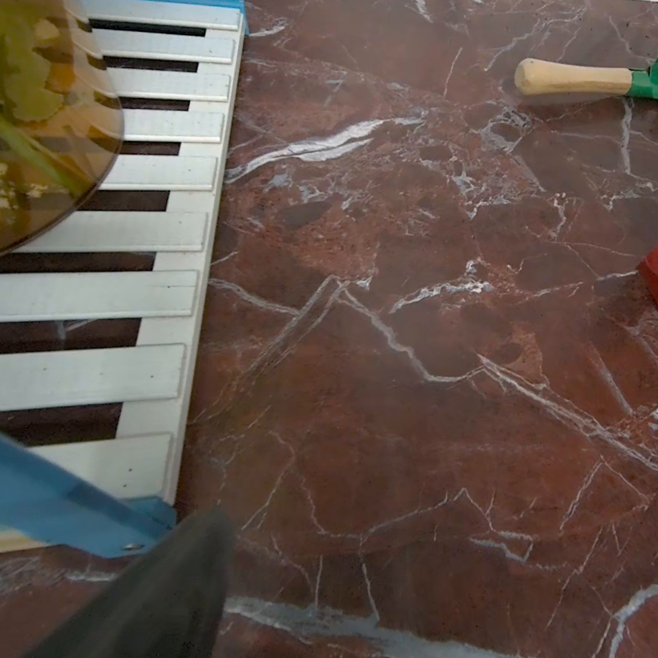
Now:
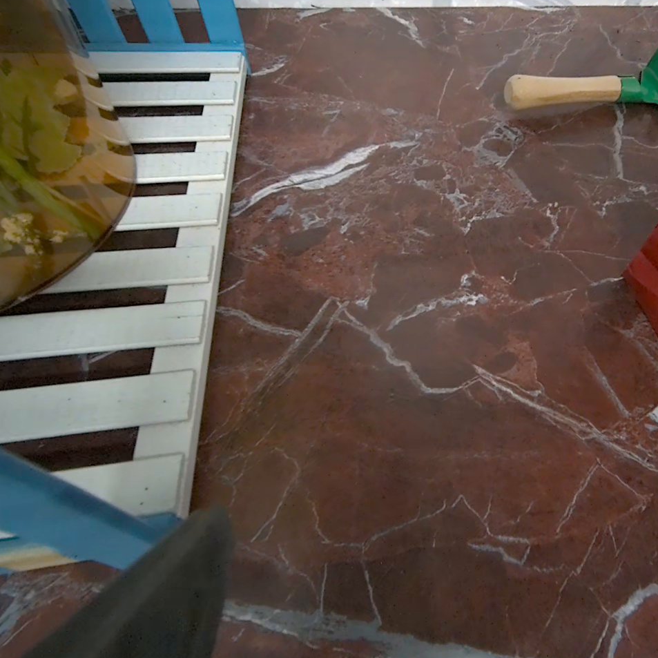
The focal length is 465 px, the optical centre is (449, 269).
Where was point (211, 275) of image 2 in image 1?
[205, 244]
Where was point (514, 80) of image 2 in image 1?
[526, 63]
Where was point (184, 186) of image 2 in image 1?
[176, 146]
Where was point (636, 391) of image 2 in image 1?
[641, 389]
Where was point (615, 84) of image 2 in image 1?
[626, 77]
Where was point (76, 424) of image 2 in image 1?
[53, 396]
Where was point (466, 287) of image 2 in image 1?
[471, 274]
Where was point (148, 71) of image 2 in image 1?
[139, 21]
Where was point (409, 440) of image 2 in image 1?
[411, 428]
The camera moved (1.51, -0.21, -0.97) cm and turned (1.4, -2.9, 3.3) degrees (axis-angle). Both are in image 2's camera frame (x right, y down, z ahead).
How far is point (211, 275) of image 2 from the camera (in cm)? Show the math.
Match in image 1: (205, 244)
Lens distortion: small
Corrected for the turn = (205, 244) rotated by (-1.4, 2.9, -3.3) degrees = (234, 269)
Disparity in x = 234 - 211 = 23 px
Pixels from centre = 234 - 449 = -215 px
Depth = (focal length * move right - pixels from centre * move ahead) / disparity = (465 * 1.51 - (-215) * (-0.97)) / 23 = (702.15 - 208.55) / 23 = 493.6 / 23 = 21.5 cm
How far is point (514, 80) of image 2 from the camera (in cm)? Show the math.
Match in image 1: (526, 63)
Lens distortion: small, but non-square pixels can throw off triangulation
Depth ~ 31.9 cm
